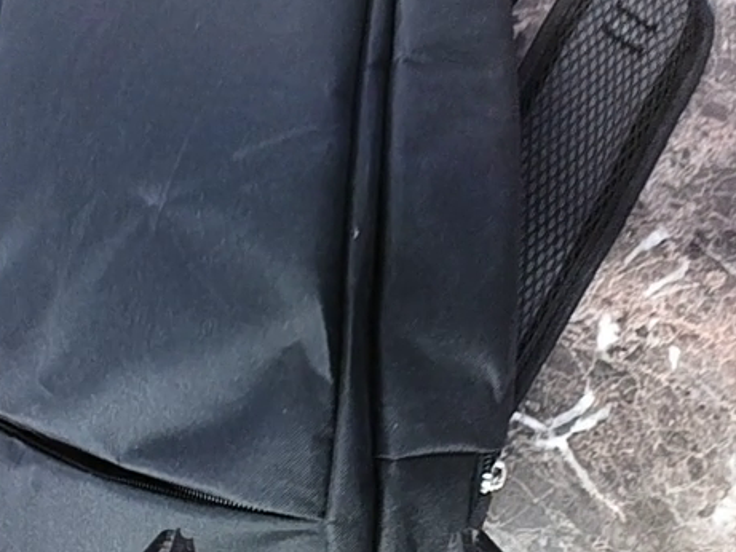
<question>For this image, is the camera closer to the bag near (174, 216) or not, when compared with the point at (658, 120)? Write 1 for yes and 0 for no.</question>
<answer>1</answer>
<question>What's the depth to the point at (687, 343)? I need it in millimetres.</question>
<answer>The range from the camera to the point at (687, 343) is 199 mm.</answer>
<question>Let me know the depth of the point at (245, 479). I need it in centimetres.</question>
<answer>Measured from the camera, the point at (245, 479) is 14.8 cm away.</answer>
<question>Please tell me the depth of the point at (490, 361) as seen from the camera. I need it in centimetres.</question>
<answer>From where the picture was taken, the point at (490, 361) is about 16.5 cm away.</answer>
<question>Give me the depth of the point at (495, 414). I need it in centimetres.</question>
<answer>The depth of the point at (495, 414) is 16.6 cm.</answer>
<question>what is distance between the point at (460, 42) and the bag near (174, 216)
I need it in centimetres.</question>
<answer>The estimated distance from the bag near (174, 216) to the point at (460, 42) is 11.4 cm.</answer>
